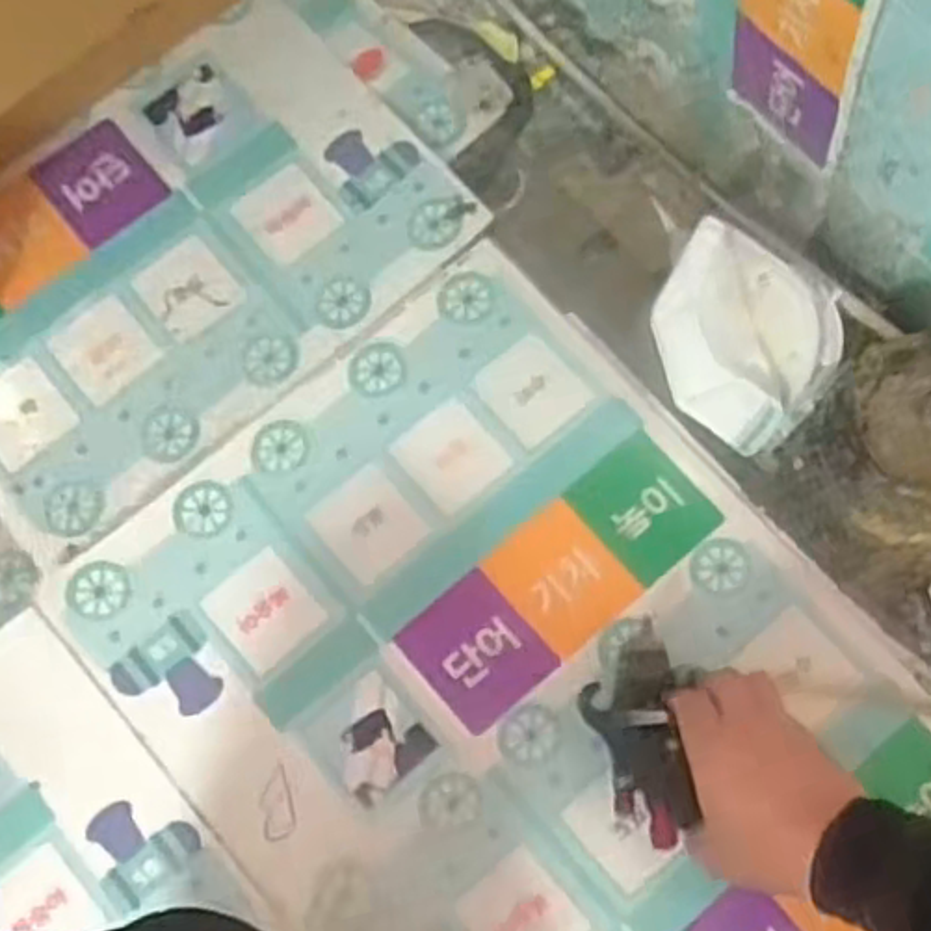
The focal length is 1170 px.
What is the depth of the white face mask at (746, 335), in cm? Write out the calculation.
Edges: (661, 287), (820, 397)
Physical span: about 12.8 cm
Span in pixels = sqrt((820 - 661)^2 + (397 - 287)^2) = 193 px
Depth = focal length * physical span / span in pixels = 1170 * 12.8 / 193 = 77.6 cm
